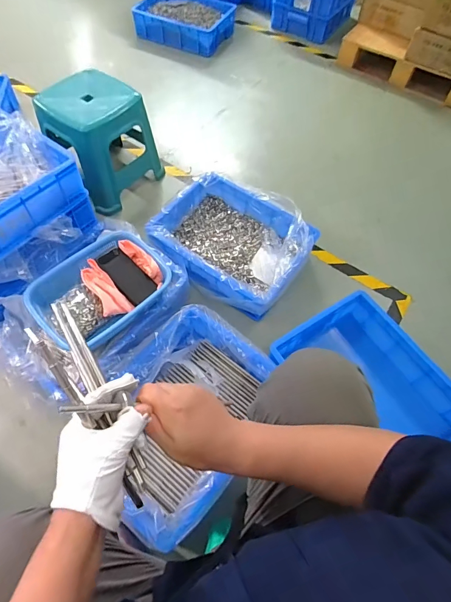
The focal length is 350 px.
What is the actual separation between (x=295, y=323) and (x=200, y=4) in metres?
1.596

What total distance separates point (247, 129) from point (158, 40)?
68.0 centimetres

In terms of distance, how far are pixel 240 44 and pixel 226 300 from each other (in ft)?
4.957

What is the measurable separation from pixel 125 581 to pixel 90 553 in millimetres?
165

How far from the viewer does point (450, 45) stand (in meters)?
1.413

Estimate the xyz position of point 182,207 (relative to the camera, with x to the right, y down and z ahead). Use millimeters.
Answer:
(-127, -279, 1048)

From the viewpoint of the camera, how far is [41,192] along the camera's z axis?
2.558ft

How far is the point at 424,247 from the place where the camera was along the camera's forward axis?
1.425 meters

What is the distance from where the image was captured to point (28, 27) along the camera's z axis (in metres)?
1.958

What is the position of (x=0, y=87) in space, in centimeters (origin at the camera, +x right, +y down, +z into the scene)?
(-82.9, -78.6, 130.1)

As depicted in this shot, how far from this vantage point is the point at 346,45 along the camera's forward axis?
158.8 centimetres

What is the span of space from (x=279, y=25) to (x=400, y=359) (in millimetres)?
1786

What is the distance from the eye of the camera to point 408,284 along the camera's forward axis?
1600 mm

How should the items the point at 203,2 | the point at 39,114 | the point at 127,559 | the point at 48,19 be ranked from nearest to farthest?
the point at 127,559 < the point at 39,114 < the point at 203,2 < the point at 48,19

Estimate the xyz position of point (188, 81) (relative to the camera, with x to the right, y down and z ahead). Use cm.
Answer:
(-16.6, -99.2, 159.2)

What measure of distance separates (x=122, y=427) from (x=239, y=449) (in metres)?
0.113

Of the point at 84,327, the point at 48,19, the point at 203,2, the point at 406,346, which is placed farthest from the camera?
the point at 48,19

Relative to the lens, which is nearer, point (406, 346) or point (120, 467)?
point (120, 467)

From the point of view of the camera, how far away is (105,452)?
30.3cm

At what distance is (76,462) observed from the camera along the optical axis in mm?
304

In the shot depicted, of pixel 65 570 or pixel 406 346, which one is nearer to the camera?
pixel 65 570

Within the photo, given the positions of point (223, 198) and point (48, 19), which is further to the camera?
point (48, 19)

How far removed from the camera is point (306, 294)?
1.117 metres
